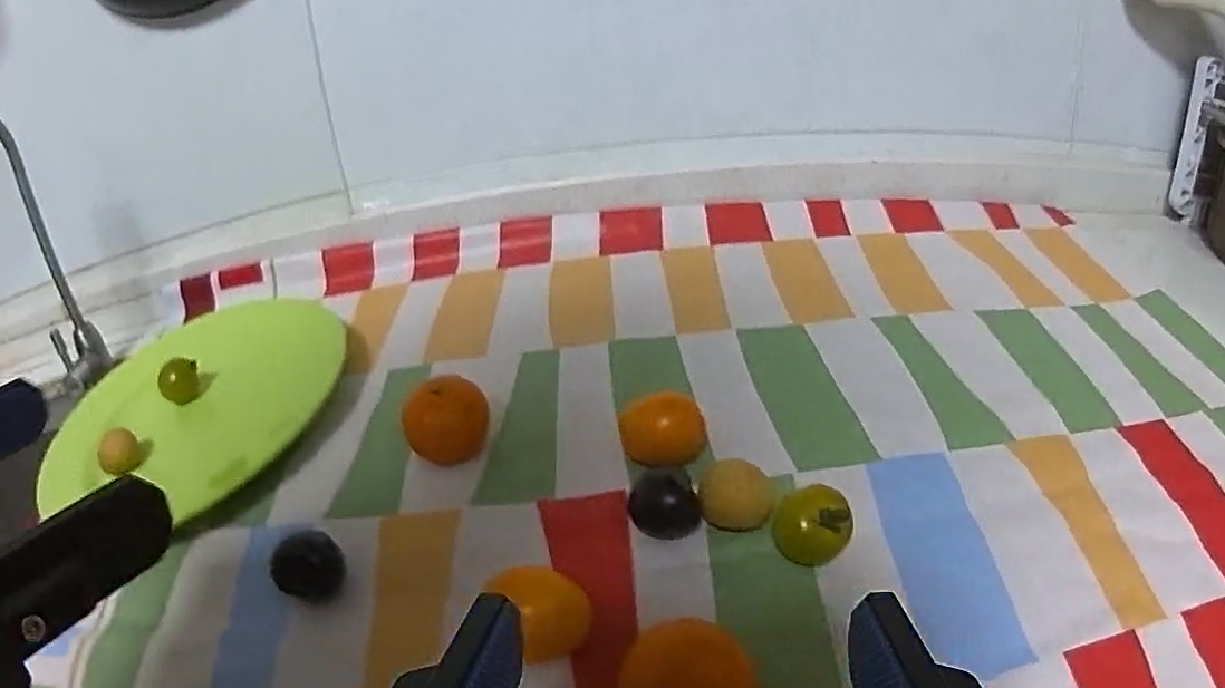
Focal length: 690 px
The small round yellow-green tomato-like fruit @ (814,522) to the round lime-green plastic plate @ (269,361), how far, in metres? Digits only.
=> 0.331
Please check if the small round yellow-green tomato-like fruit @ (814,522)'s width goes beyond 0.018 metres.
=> yep
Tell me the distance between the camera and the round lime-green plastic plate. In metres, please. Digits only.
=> 0.362
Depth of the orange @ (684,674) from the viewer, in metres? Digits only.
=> 0.178
